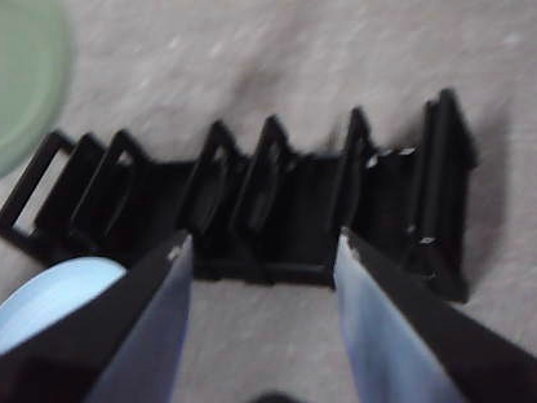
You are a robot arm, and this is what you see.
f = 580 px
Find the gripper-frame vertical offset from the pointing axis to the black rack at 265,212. down by 15.0 centimetres
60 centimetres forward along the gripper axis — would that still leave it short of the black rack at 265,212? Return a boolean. false
